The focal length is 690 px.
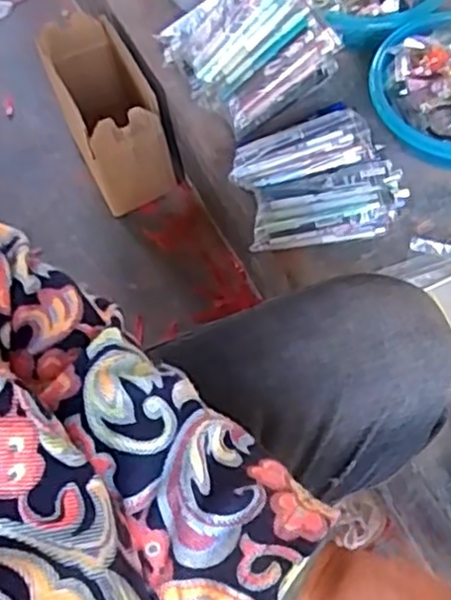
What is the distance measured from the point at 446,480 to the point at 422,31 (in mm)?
545

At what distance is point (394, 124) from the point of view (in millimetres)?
807

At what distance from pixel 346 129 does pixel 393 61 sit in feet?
0.331

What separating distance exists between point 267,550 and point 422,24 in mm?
752

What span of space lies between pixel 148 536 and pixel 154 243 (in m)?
0.789

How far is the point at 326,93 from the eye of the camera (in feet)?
2.907

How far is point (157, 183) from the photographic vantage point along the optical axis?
41.67 inches

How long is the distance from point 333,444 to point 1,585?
0.938 feet

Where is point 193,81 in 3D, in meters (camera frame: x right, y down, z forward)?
(-0.034, -0.271, 0.870)

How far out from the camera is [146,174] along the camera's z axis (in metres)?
1.025

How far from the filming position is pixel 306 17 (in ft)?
2.707

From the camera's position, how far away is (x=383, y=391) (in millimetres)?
455

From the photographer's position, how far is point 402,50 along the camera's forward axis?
0.798 m

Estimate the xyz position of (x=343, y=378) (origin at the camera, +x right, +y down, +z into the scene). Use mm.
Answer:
(80, 53, 450)

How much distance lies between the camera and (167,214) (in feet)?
3.508

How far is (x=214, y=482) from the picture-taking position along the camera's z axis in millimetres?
301

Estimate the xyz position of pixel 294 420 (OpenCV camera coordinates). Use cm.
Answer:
(4.8, 8.1, 45.6)

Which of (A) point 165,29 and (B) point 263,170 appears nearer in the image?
(B) point 263,170

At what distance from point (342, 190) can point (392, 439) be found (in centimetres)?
36.4
